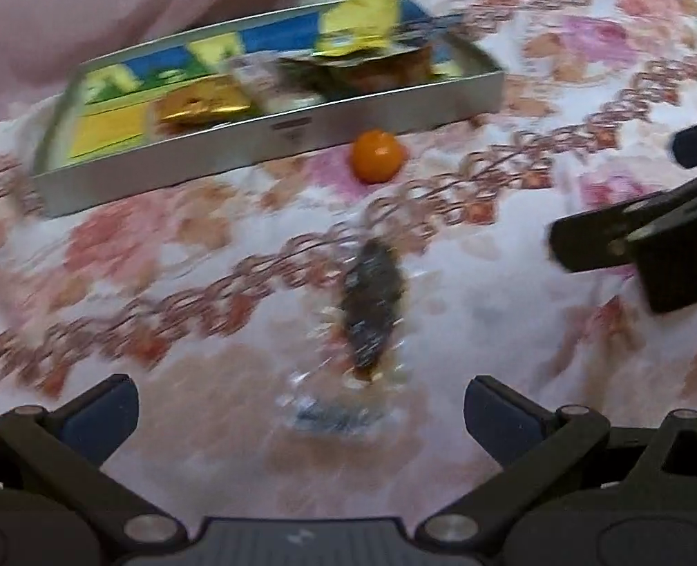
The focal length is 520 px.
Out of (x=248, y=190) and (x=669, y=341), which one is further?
(x=248, y=190)

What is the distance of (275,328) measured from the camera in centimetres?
22.6

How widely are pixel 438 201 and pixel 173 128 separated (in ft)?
0.61

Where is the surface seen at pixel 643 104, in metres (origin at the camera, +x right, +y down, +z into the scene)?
(0.244, -0.140, 0.349)

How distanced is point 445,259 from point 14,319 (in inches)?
8.93

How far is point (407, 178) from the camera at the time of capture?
0.30 metres

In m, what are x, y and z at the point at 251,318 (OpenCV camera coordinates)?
(-0.044, 0.016, 0.230)

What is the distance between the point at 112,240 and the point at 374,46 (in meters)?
0.23

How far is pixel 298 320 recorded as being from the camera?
0.23 metres

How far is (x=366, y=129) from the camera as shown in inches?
13.34

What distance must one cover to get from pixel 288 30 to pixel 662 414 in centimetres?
49.5

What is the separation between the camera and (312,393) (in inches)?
7.75

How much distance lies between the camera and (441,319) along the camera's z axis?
22.3cm

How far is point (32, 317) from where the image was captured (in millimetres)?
236

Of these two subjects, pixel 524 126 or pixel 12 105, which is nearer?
pixel 524 126

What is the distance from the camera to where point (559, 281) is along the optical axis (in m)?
0.23
